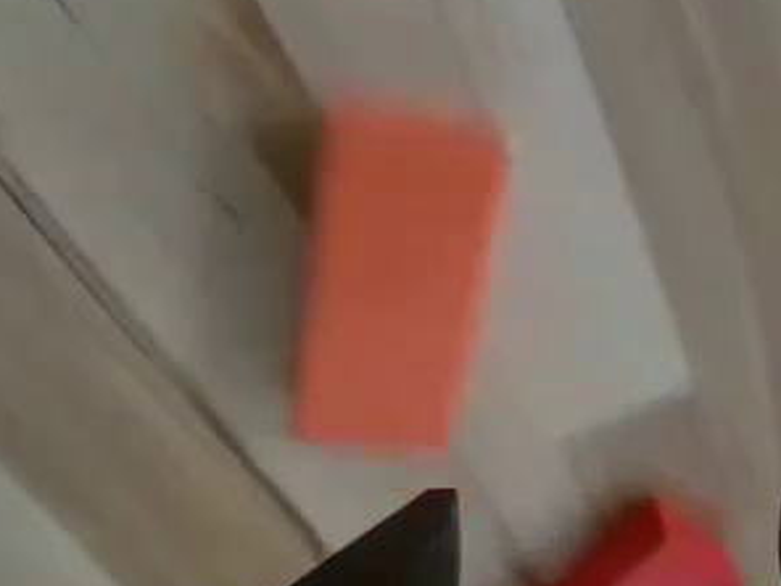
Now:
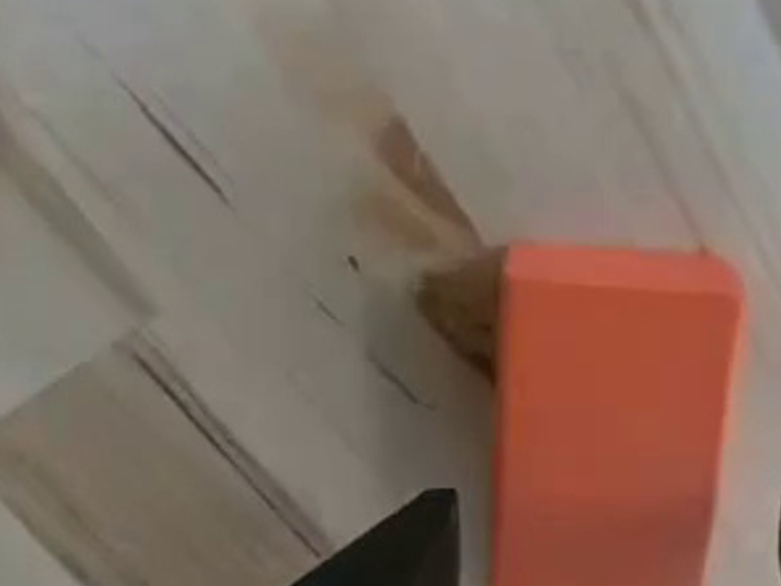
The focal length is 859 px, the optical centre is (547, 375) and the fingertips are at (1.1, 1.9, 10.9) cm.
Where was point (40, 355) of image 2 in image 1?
out of view
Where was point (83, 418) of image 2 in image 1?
out of view
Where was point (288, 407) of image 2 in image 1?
[123, 218]
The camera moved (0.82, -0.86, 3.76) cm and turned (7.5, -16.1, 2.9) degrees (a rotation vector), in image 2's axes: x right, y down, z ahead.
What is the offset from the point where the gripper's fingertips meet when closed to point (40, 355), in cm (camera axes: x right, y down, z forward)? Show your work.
Match in image 1: out of view, so can't triangulate
Estimated depth ~ 12.2 cm
Right of the camera = (x - centre x) * depth / focal length = (40 - 547) * 12.2 / 859 = -7.2 cm
Down from the camera = (y - centre y) * depth / focal length = (355 - 375) * 12.2 / 859 = -0.3 cm
From the fingertips = (right, down, depth) - fingertips = (-7.2, -0.3, 12.2) - (1.1, 1.9, 10.9) = (-8.3, -2.2, 1.3) cm
Between the fingers? no
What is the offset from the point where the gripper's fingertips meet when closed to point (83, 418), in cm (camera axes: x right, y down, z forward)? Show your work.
Match in image 1: out of view, so can't triangulate
Estimated depth ~ 12.6 cm
Right of the camera = (x - centre x) * depth / focal length = (83 - 547) * 12.6 / 859 = -6.8 cm
Down from the camera = (y - centre y) * depth / focal length = (418 - 375) * 12.6 / 859 = 0.6 cm
From the fingertips = (right, down, depth) - fingertips = (-6.8, 0.6, 12.6) - (1.1, 1.9, 10.9) = (-7.9, -1.3, 1.7) cm
Between the fingers? no
